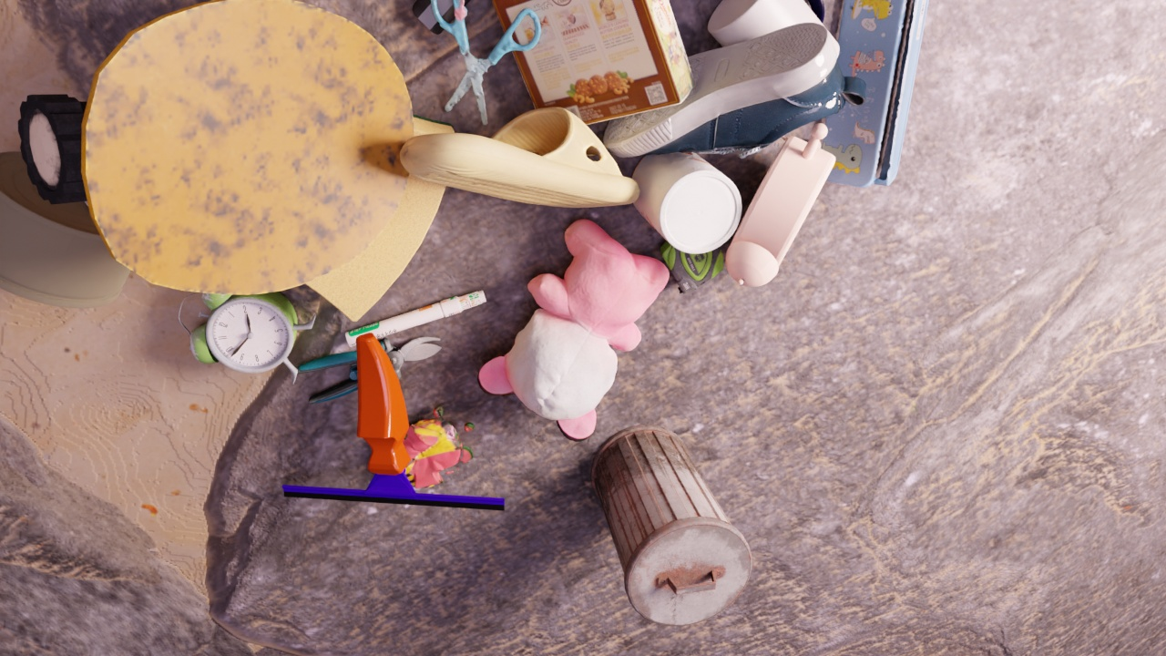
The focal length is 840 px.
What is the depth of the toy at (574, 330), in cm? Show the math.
Opposite edges: (624, 246), (532, 411)
Physical size parallel to the image plane ≈ 19.5 cm
Apparent size = √((624 - 532)² + (411 - 246)²) = 189 px
Depth = focal length · physical size / apparent size = 840 · 19.5 / 189 = 86.7 cm
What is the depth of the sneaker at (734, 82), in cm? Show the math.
Opposite edges: (614, 155), (863, 80)
Physical size parallel to the image plane ≈ 23.7 cm
Apparent size = √((863 - 614)² + (155 - 80)²) = 260 px
Depth = focal length · physical size / apparent size = 840 · 23.7 / 260 = 76.6 cm
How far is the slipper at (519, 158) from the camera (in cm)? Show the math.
Opposite edges: (400, 158), (613, 158)
Physical size parallel to the image plane ≈ 18.7 cm
Apparent size = 613 - 400 = 213 px
Depth = focal length · physical size / apparent size = 840 · 18.7 / 213 = 73.7 cm
